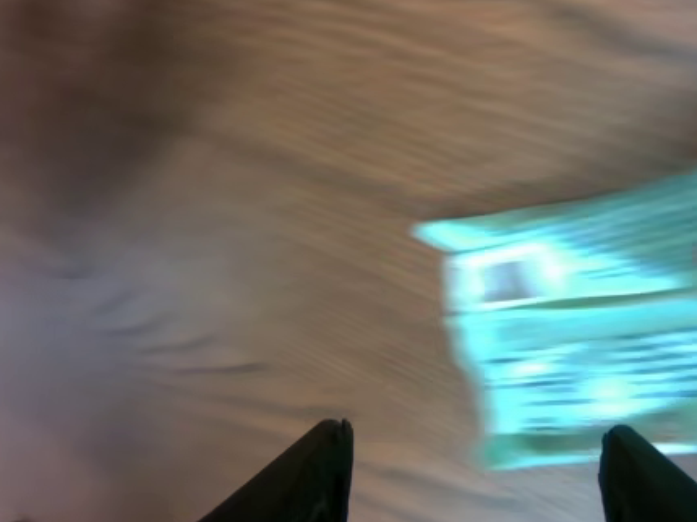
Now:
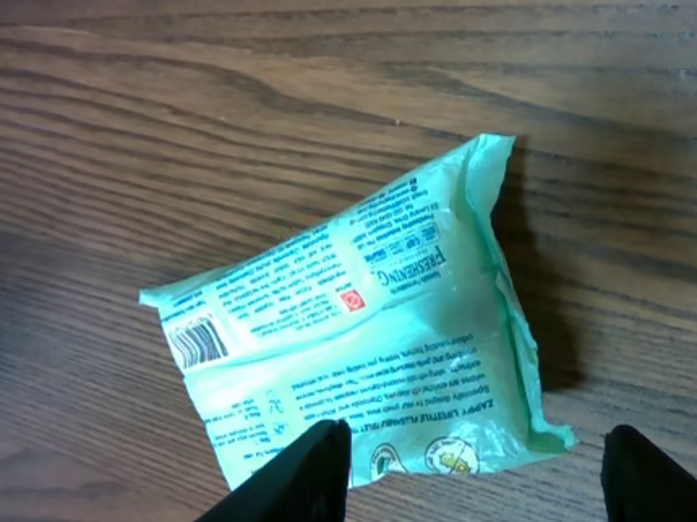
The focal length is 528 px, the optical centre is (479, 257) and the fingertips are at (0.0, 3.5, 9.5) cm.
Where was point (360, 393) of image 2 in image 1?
out of view
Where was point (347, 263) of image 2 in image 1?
out of view
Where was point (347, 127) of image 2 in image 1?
out of view
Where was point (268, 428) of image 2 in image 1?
[573, 378]
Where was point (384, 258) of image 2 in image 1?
out of view
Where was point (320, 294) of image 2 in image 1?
[685, 243]
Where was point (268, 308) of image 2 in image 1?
[610, 252]
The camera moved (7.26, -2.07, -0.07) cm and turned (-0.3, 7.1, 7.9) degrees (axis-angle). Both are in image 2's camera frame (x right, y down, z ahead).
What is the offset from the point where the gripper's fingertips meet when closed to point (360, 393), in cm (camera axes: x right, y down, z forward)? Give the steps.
Match in image 1: out of view, so can't triangulate
Depth ≈ 13.7 cm
Right of the camera = (x − centre x) × depth / focal length = (360 − 479) × 13.7 / 528 = -3.1 cm
Down from the camera = (y − centre y) × depth / focal length = (393 − 257) × 13.7 / 528 = 3.5 cm
Offset = (right, down, depth) − fingertips = (-3.1, 3.5, 13.7) − (0.0, 3.5, 9.5) = (-3.1, 0.0, 4.2) cm
Is that point where the fingertips would close? no
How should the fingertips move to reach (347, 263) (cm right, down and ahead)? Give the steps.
Match in image 1: out of view, so can't triangulate
Depth ≈ 12.7 cm
Right of the camera = (x − centre x) × depth / focal length = (347 − 479) × 12.7 / 528 = -3.2 cm
Down from the camera = (y − centre y) × depth / focal length = (263 − 257) × 12.7 / 528 = 0.1 cm
Offset = (right, down, depth) − fingertips = (-3.2, 0.1, 12.7) − (0.0, 3.5, 9.5) = (-3.2, -3.4, 3.2) cm
Is that point where the fingertips would close? no
